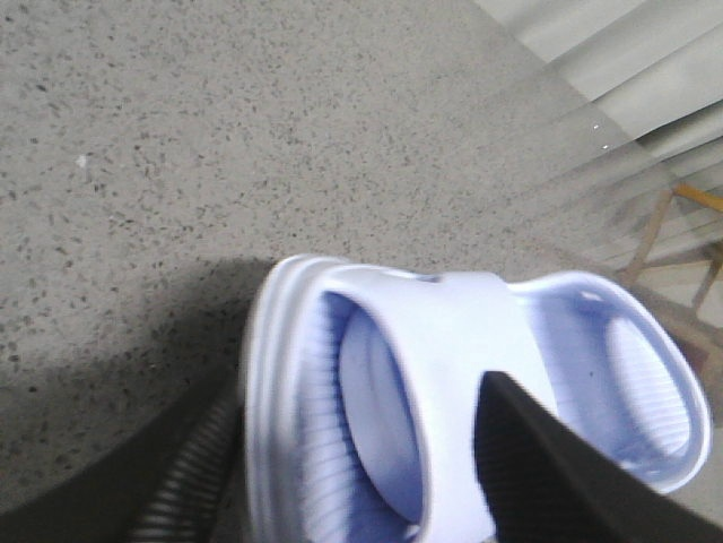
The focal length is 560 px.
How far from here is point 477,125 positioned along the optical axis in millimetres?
414

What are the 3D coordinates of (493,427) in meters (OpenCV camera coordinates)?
(0.022, 0.030, 0.095)

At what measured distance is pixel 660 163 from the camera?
89.9cm

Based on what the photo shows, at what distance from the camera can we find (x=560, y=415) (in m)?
0.24

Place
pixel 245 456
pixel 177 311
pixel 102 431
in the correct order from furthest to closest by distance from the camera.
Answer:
pixel 177 311 → pixel 102 431 → pixel 245 456

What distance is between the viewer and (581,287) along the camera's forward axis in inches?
9.70

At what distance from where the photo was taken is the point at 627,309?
25.1cm

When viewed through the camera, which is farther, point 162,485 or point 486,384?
point 486,384

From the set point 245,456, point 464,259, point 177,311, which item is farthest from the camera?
point 464,259

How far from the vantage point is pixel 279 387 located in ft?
0.43

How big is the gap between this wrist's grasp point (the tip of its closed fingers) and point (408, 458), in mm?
45

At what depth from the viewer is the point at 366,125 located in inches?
11.88

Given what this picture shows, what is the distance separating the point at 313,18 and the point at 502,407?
259 millimetres

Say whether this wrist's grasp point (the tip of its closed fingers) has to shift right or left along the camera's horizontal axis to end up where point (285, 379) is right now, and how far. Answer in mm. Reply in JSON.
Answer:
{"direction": "left", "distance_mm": 18}

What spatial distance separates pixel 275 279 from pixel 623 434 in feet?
0.57

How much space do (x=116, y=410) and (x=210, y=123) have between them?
11.3 cm

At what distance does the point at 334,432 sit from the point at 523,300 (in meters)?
0.13

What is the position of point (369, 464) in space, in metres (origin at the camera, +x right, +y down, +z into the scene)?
(0.002, 0.059, 0.153)

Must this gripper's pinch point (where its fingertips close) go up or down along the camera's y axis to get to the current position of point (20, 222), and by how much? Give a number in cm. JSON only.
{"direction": "up", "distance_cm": 4.0}

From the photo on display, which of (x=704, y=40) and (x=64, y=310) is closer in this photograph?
(x=64, y=310)

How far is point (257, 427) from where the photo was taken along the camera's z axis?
0.10m

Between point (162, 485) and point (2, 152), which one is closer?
point (162, 485)

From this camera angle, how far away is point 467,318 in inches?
7.14

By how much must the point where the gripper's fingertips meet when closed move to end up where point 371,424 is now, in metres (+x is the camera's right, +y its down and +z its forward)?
(0.003, 0.015, 0.036)

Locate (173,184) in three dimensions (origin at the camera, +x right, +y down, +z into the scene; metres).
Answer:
(-0.066, -0.022, 0.195)

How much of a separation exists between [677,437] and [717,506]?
362 mm

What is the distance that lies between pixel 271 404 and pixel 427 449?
4.1 centimetres
